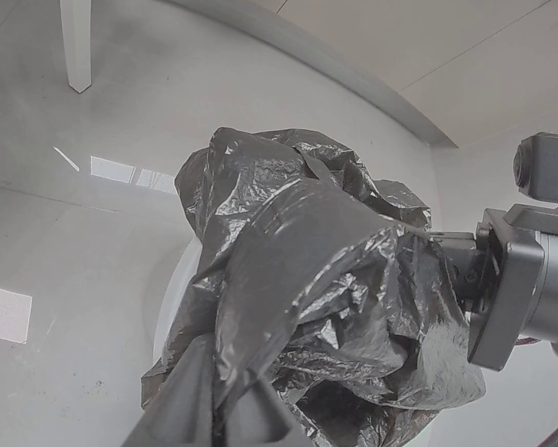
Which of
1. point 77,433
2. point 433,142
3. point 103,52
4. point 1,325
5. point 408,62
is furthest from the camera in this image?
point 433,142

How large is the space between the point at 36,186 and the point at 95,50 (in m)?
0.255

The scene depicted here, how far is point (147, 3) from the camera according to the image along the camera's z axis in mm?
380

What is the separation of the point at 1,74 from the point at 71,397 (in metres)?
0.479

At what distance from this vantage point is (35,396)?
207mm

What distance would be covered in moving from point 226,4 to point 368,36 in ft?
0.977

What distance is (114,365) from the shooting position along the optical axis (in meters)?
0.277

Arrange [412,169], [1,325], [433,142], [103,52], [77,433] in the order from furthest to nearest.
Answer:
[433,142]
[412,169]
[103,52]
[77,433]
[1,325]

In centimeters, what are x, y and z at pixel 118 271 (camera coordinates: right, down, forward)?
(-20.4, 6.6, 30.1)

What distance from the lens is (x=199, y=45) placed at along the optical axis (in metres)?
0.436

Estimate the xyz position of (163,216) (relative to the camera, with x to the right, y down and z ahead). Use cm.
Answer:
(-16.1, -0.8, 35.0)

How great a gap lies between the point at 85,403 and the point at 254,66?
65.7 centimetres

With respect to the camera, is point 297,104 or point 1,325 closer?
point 1,325

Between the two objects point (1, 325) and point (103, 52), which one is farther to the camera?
point (103, 52)

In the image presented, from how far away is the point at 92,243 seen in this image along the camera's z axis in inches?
11.26

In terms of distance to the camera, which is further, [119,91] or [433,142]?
[433,142]

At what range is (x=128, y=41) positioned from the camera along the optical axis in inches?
13.76

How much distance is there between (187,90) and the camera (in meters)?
0.406

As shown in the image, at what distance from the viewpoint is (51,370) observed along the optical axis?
0.226 metres

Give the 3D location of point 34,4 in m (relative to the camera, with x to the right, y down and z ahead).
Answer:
(-0.409, -0.393, 0.242)

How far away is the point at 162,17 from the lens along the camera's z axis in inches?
15.61

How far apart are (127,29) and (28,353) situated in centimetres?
54.0

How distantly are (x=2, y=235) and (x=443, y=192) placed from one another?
45.73 inches
